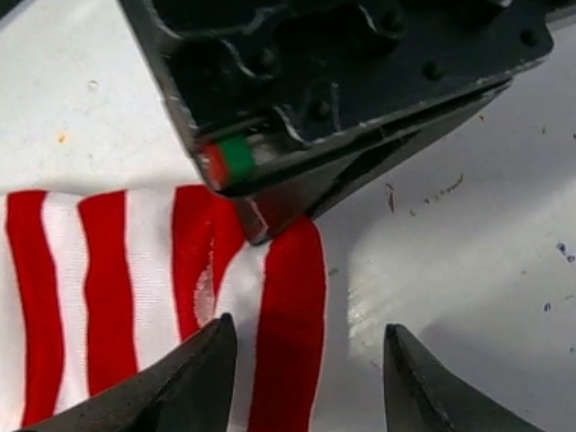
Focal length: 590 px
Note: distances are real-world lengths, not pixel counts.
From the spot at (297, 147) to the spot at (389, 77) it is 0.017 meters.
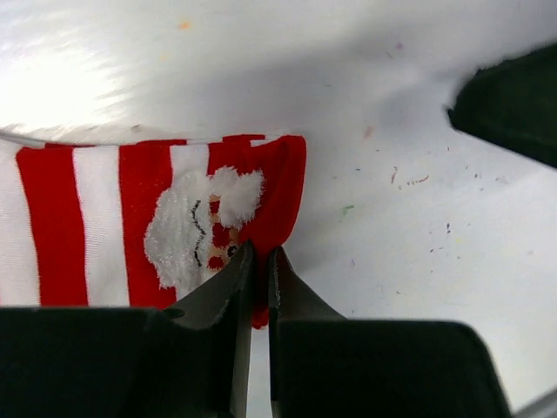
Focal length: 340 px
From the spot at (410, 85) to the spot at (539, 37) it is 0.083 meters.
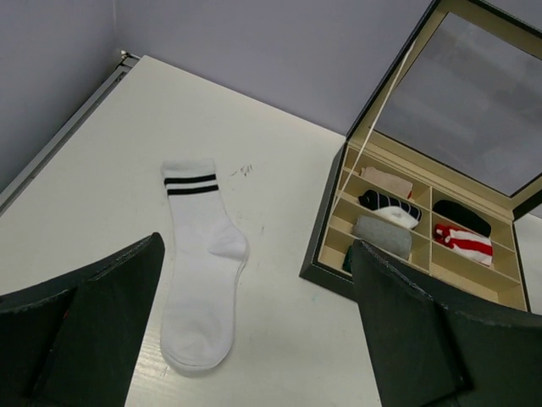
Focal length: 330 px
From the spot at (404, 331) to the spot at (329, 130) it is 0.588 meters.
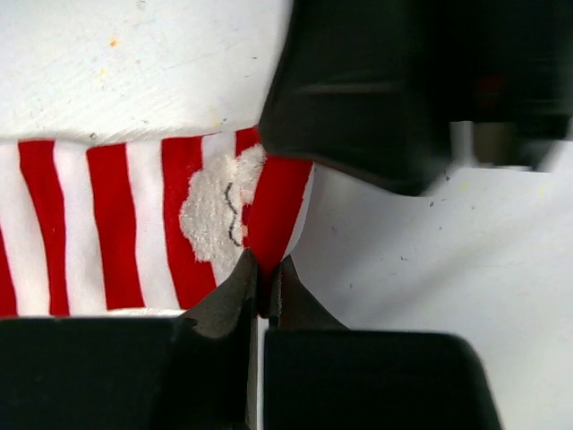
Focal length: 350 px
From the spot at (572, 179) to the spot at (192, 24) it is 0.205 meters.
